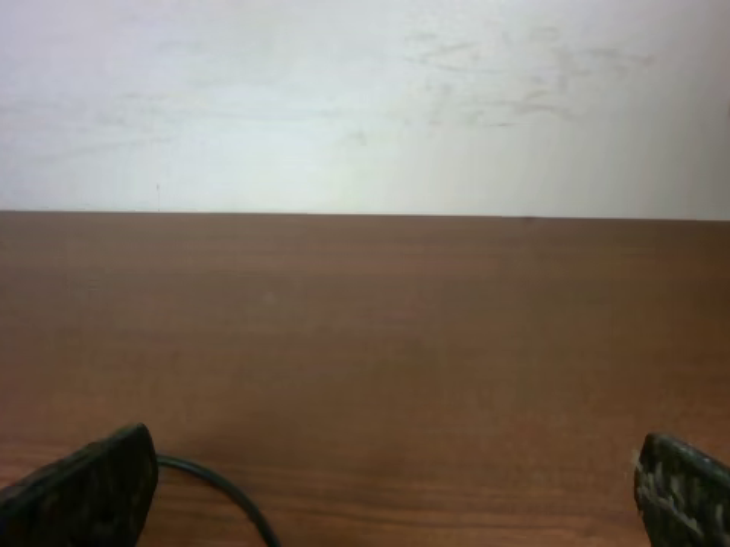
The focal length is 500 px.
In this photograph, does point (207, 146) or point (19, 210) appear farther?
point (19, 210)

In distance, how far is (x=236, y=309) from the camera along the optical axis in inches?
18.27

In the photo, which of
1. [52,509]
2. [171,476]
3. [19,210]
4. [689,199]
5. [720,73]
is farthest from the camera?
[19,210]

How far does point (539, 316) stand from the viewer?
426 millimetres

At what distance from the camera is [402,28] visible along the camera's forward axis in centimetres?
52.7

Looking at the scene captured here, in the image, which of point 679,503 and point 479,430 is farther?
point 479,430

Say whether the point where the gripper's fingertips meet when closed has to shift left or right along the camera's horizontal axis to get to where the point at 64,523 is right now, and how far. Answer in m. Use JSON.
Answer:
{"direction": "left", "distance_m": 0.049}

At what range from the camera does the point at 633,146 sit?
555 mm

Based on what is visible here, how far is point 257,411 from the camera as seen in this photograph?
349 mm

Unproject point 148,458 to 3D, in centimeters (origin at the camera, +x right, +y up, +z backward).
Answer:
(-4.0, -3.5, -9.5)

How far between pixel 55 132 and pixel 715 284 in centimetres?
77.6

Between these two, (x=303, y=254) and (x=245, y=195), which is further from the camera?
(x=245, y=195)

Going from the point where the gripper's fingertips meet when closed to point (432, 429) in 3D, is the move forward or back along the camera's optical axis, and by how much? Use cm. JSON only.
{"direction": "forward", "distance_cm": 23.0}

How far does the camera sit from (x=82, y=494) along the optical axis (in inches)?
3.00

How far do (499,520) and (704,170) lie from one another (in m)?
0.512

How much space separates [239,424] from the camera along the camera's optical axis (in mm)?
338

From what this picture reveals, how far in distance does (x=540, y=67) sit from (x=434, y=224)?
213 mm

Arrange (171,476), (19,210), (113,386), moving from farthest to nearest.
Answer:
(19,210) > (113,386) > (171,476)

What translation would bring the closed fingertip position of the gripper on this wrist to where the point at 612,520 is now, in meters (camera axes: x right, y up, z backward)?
(0.128, -0.100, -0.164)

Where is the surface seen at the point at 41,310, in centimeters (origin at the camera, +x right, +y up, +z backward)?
(-30.0, -3.5, -47.9)

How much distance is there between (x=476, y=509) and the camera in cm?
27.0

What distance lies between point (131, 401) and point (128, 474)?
1.015 ft

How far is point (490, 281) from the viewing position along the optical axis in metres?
0.482

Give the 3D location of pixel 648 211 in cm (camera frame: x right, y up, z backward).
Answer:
(35.5, 7.7, -59.0)

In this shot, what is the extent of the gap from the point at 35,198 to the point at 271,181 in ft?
1.086

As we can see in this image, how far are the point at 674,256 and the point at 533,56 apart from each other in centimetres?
26.6

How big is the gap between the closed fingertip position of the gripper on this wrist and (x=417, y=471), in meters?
0.219
